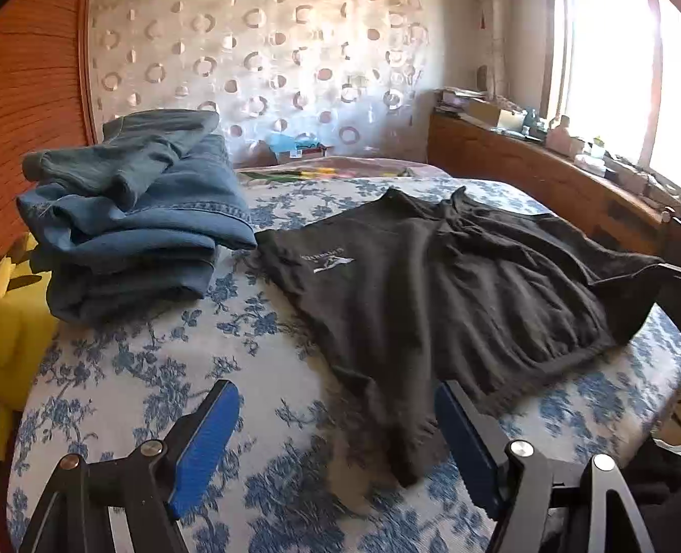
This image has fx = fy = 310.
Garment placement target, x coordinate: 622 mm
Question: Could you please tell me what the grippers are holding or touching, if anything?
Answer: The grippers appear to be open and aren't holding anything.

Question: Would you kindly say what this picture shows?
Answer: It shows two robot grippers in front of a bed with clothes on it, some folded in a stack and one dark garment laid out.

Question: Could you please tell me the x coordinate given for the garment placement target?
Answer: The x coordinate given for the garment placement target is 622 mm.

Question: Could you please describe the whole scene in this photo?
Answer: A dark long-sleeved garment is spread out on a bed covered with a white sheet with a blue floral pattern, and a stack of folded jeans sits to its left. Behind the bed is a light curtain with a pattern of rings, and a wooden surface cluttered with small items runs beneath a bright window on the right. Two gripper arms reach in from the bottom of the view.

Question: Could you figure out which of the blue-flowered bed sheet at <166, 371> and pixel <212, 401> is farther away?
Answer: the blue-flowered bed sheet at <166, 371>

